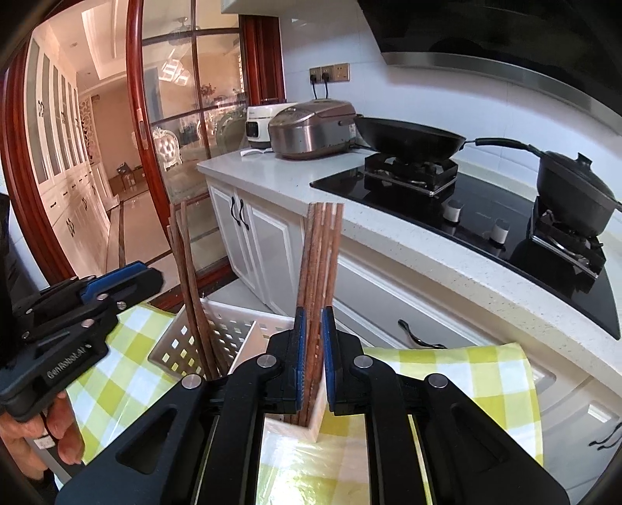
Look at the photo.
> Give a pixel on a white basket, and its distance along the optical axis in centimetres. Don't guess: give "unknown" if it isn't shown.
(218, 334), 23 cm
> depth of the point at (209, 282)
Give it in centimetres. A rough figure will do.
Around 149 cm.
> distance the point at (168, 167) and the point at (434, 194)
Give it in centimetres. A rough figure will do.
Around 125 cm.
